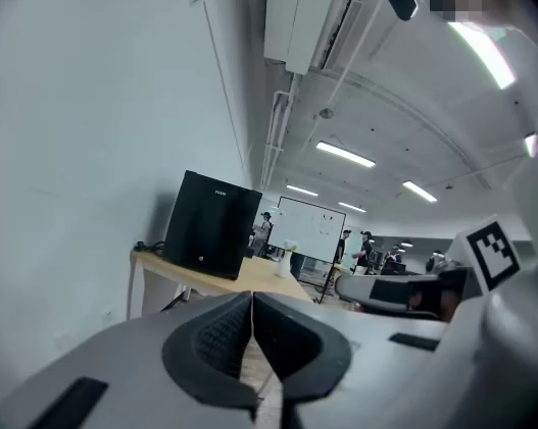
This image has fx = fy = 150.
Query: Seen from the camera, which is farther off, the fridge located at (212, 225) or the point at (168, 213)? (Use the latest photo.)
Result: the point at (168, 213)
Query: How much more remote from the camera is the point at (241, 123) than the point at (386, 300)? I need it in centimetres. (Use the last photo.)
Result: 197.7 centimetres
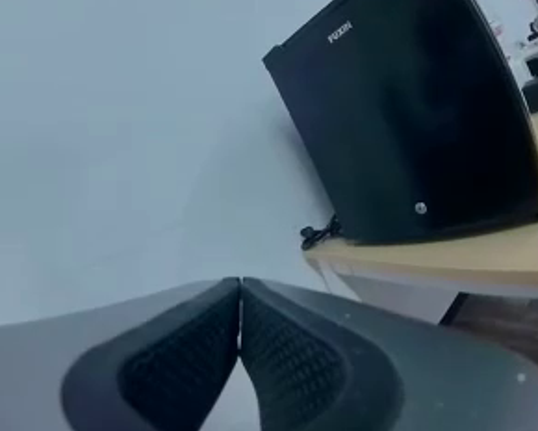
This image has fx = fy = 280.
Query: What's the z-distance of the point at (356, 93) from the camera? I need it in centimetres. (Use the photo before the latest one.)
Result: 213.8 centimetres
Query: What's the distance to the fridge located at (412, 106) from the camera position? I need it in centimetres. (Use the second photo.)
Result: 41.9 centimetres
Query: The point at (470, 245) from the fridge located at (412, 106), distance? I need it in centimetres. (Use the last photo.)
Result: 26.3 centimetres
